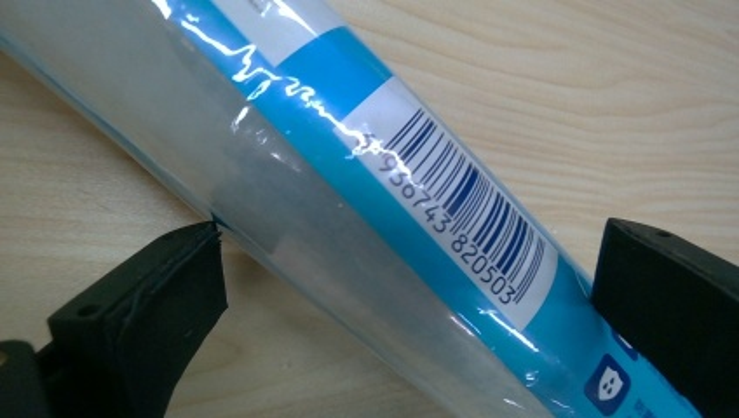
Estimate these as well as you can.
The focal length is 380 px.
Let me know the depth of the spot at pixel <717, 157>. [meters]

0.241 m

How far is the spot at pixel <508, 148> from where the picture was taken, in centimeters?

16.9 cm

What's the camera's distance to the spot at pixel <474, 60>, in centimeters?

16.8 cm

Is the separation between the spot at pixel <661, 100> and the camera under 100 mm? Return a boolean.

False

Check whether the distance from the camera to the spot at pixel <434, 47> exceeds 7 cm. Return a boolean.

True

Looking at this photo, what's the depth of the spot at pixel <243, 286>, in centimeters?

11.7 cm

